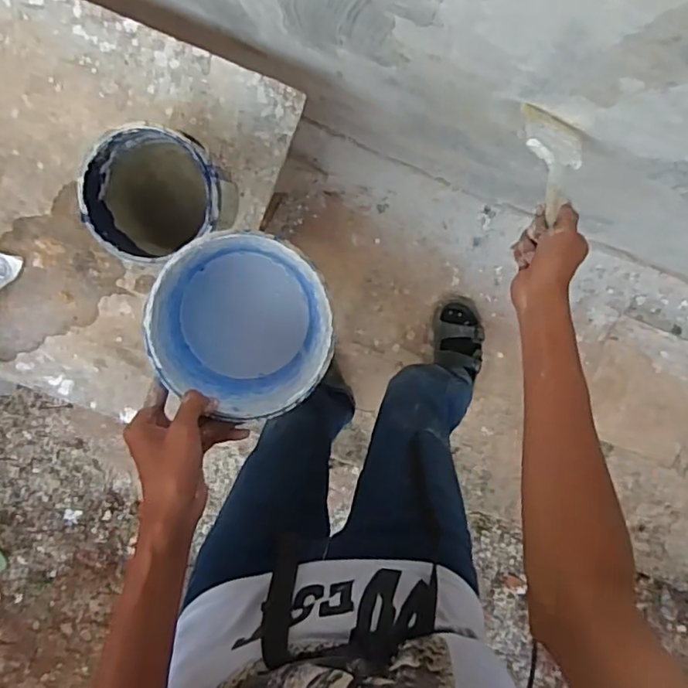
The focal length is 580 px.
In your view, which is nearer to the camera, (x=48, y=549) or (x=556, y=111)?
(x=556, y=111)

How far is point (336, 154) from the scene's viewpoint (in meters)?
1.315

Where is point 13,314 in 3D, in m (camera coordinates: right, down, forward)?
(-0.491, -0.044, 0.869)

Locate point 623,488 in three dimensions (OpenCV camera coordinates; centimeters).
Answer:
(73.1, 37.7, 152.9)

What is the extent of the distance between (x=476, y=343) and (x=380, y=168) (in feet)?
1.478

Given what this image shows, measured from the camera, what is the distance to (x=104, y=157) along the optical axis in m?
0.694

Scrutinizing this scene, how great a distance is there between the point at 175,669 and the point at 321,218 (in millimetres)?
1024

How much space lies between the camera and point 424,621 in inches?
20.80

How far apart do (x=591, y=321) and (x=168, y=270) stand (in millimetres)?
1163

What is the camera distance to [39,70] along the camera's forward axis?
31.12 inches

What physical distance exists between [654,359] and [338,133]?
926mm

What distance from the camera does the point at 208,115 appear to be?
811 millimetres

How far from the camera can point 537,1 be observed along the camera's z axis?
454mm

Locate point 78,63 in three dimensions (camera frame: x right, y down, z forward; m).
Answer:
(-0.360, -0.379, 0.792)

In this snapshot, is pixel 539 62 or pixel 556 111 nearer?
pixel 539 62

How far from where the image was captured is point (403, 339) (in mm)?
1408

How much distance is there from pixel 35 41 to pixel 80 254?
0.935 feet

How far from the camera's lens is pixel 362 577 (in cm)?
54.3

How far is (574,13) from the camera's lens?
1.467 ft

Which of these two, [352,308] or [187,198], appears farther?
[352,308]

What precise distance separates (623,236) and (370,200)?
0.553 metres

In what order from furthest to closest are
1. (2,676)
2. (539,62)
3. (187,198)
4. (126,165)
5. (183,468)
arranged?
(2,676) → (187,198) → (126,165) → (539,62) → (183,468)

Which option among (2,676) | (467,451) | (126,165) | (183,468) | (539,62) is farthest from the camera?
(2,676)
